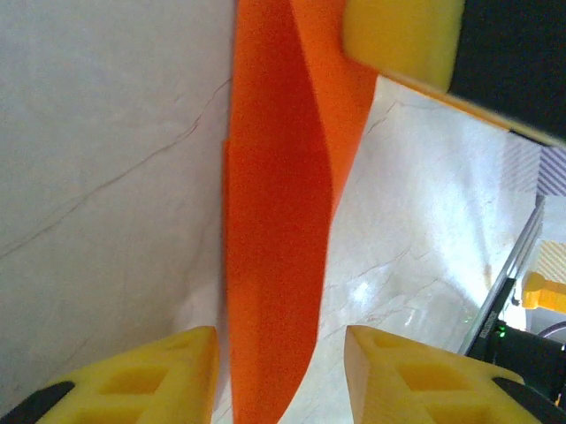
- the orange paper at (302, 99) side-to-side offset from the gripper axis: right: 0.7 centimeters
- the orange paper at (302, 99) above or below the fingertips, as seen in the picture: above
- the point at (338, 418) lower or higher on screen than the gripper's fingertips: lower
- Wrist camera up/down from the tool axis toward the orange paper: up
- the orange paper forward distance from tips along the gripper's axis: 4.6 centimeters
